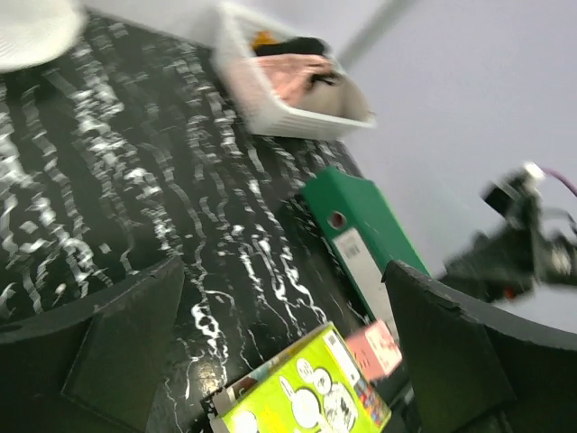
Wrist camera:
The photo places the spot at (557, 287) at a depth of 15.0 inches.
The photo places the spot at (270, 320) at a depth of 18.0 inches.
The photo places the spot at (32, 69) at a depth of 16.6 inches.
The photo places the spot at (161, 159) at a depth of 19.0 inches.
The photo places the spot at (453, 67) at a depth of 31.3 inches.
